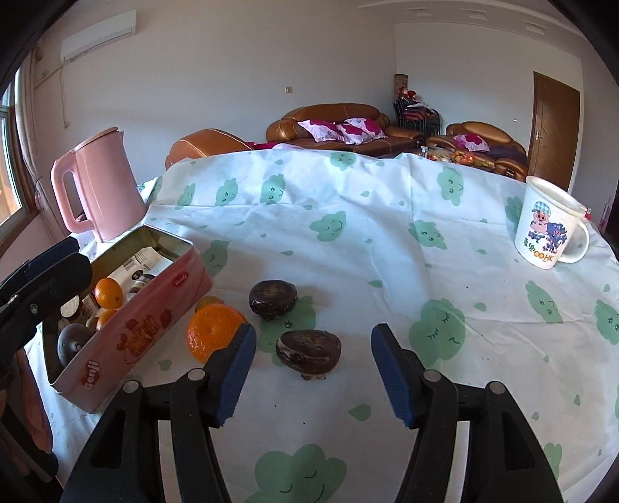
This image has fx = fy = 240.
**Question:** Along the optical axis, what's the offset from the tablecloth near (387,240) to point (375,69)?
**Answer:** 9ft

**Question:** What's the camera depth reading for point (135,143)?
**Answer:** 5ft

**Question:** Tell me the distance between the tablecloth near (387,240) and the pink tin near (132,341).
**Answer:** 1ft

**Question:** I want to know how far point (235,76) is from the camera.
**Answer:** 6ft

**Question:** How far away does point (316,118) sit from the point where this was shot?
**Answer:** 8ft

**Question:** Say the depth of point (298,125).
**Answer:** 8ft

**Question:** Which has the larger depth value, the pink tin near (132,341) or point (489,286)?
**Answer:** Point (489,286)

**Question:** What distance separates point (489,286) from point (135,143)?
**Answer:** 8ft

